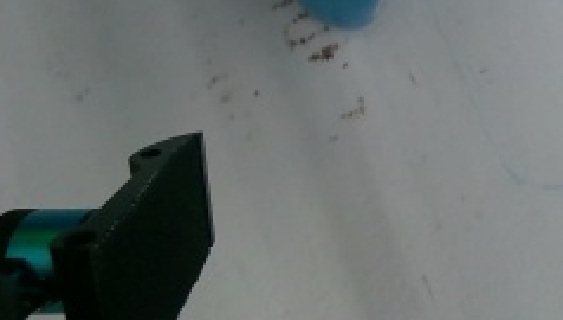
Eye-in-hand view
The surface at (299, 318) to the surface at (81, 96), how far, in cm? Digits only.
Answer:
15.1
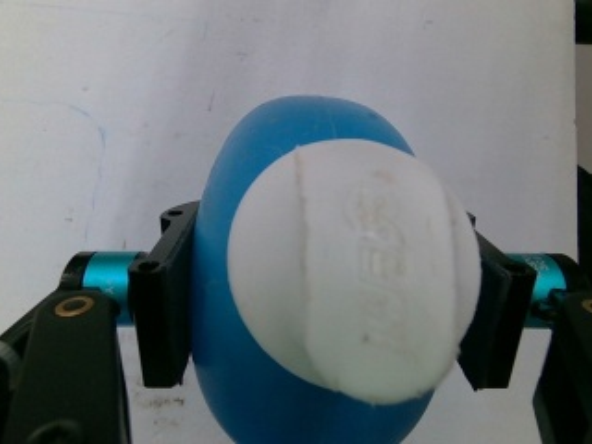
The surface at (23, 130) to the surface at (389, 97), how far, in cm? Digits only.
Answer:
24.1
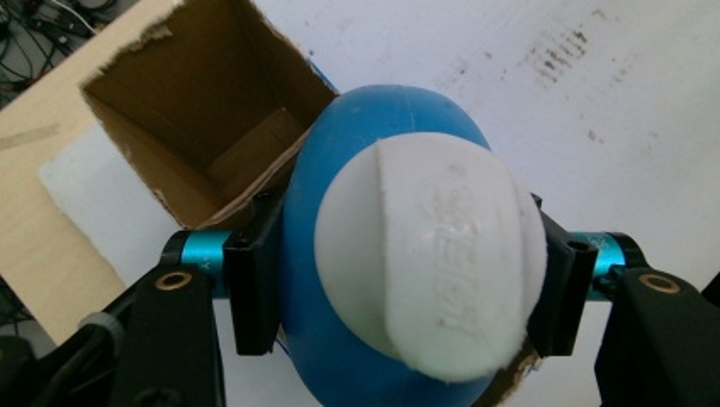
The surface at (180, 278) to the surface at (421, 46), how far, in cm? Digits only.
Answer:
35.2
